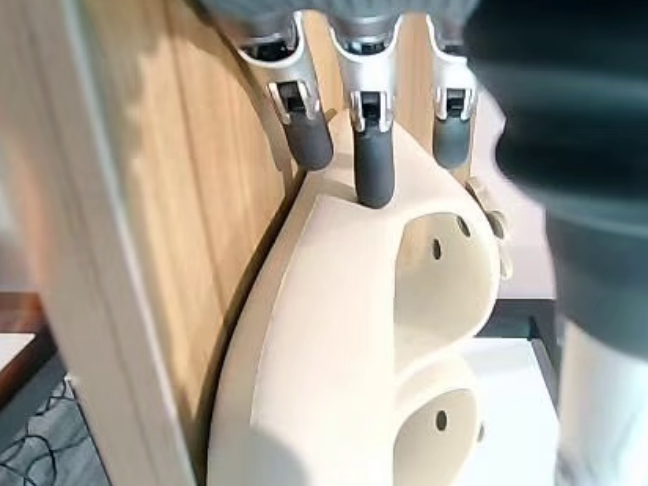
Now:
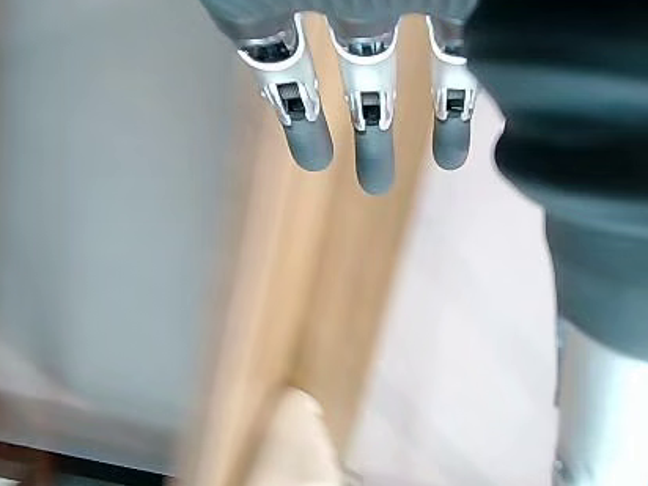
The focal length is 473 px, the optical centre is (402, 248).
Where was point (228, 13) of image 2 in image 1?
on the gripper
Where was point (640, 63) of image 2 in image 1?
on the gripper
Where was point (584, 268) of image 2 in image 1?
on the gripper
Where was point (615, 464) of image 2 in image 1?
on the gripper
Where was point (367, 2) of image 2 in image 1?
on the gripper
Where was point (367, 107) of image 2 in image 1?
on the gripper
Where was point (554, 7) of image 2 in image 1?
on the gripper
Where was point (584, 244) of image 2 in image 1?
on the gripper
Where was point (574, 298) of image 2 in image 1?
on the gripper
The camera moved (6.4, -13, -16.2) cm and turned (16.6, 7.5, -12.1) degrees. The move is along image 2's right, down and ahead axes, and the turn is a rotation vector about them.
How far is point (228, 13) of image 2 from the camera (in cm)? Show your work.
Match in image 1: it moves with the camera, so can't triangulate
Depth ≈ 7.5 cm
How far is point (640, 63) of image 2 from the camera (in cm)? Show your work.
Match in image 1: it moves with the camera, so can't triangulate
Depth ≈ 4.3 cm
